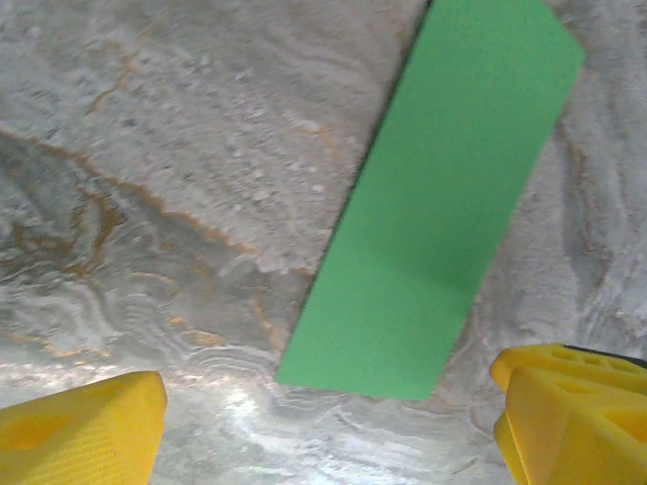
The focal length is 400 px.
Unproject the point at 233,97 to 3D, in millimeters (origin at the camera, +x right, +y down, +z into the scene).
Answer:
(-30, -46, 125)

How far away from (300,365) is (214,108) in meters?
0.107

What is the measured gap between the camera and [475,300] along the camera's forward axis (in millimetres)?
221

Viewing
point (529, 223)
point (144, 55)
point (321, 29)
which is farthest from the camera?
point (529, 223)

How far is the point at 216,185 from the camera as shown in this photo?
0.130 meters

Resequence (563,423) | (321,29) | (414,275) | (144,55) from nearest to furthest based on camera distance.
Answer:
(563,423), (144,55), (321,29), (414,275)

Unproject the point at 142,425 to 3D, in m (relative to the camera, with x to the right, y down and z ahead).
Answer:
(-0.039, 0.039, 0.083)

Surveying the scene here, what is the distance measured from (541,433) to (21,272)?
0.441 ft

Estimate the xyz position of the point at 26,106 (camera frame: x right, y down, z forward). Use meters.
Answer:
(-0.077, -0.035, 0.099)

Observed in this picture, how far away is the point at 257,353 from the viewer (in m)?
0.156

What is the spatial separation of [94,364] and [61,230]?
0.044 meters

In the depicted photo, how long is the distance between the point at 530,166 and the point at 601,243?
0.383 feet

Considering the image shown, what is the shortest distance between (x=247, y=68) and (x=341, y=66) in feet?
0.115

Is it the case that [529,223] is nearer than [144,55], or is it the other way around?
[144,55]

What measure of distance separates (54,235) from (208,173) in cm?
4.7

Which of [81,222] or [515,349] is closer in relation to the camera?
[81,222]

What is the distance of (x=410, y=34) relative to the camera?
0.499ft

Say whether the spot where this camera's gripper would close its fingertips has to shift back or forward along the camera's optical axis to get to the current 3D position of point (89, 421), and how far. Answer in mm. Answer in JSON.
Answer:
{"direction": "back", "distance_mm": 26}

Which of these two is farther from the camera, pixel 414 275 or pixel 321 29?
pixel 414 275

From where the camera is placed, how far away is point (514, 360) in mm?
177

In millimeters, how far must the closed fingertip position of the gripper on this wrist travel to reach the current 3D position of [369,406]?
118

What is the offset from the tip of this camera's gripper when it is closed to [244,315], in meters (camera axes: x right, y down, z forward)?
(-0.033, -0.008, 0.055)

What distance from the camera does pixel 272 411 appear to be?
0.550 feet

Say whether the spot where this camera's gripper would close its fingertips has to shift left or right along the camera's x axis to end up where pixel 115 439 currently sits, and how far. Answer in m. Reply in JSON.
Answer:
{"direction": "left", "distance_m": 0.041}

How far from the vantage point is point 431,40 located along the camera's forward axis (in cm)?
15.7

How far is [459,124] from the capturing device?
0.583ft

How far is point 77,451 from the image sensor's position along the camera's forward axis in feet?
0.207
